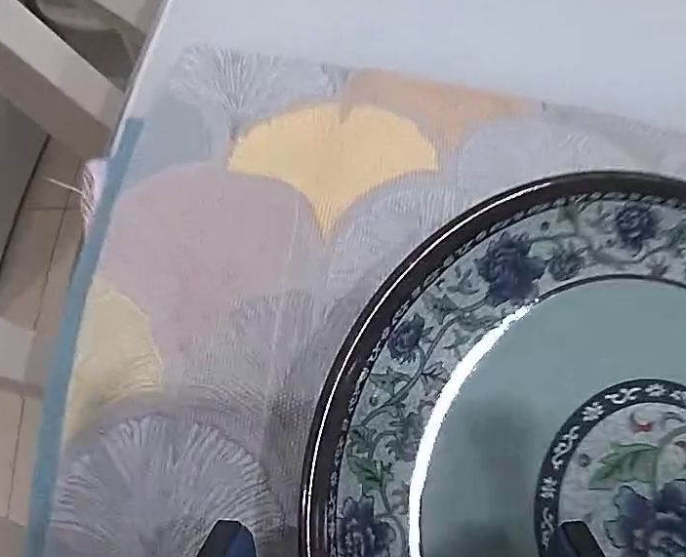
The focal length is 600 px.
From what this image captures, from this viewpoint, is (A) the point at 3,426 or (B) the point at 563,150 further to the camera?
(A) the point at 3,426

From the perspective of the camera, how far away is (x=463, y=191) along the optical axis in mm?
157

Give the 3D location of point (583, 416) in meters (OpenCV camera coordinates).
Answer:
(0.056, 0.031, 0.129)

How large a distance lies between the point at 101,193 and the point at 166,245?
2.8 centimetres

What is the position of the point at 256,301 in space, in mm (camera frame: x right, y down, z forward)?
(-21, 5, 144)

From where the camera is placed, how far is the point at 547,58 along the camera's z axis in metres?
0.182

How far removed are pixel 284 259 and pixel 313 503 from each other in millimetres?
61

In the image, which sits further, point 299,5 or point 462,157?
point 299,5

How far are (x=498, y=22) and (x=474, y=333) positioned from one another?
115 millimetres

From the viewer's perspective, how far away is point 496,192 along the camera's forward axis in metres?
0.156

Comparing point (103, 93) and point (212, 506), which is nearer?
point (212, 506)

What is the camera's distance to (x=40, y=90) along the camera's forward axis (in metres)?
0.247

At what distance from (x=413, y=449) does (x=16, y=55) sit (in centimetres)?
23.5

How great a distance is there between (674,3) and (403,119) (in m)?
0.138

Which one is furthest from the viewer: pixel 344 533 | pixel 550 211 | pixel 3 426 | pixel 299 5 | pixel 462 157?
pixel 3 426

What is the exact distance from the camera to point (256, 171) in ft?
0.524

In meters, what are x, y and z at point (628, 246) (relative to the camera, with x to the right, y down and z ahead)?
(0.073, -0.010, 0.144)

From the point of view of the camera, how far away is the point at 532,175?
0.159 metres

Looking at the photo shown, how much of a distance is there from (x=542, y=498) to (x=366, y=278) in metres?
0.066

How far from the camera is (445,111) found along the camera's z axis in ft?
0.554

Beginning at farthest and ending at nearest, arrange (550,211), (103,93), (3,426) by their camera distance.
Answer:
1. (3,426)
2. (103,93)
3. (550,211)

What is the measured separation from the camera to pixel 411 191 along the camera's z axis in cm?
15.7

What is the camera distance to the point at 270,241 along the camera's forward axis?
15.1cm
